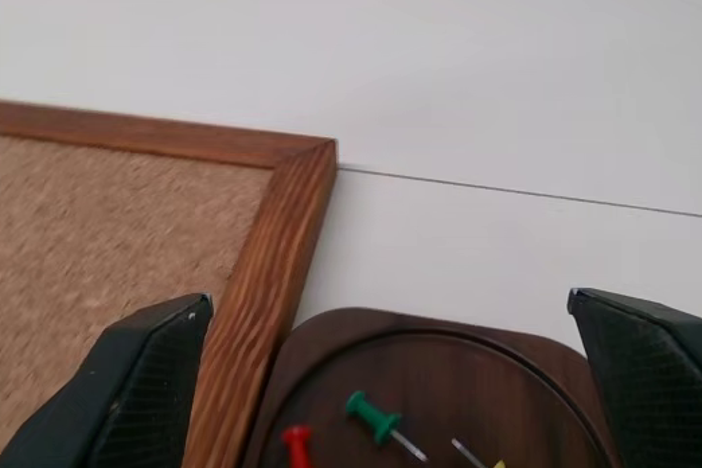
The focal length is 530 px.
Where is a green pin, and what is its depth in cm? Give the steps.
Pixel: (382, 422)
Endpoints: (353, 394), (419, 459)
Apparent size = √((419 − 353)² + (459 − 394)²) = 93 px
True size ≈ 2.3 cm
Depth = focal length × true size ÷ apparent size = 530 × 2.3 ÷ 93 = 13.1 cm
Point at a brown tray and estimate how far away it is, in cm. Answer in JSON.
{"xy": [514, 394], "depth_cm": 13.7}
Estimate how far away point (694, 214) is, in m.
0.185
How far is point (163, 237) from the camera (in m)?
0.170
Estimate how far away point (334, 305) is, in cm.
16.3
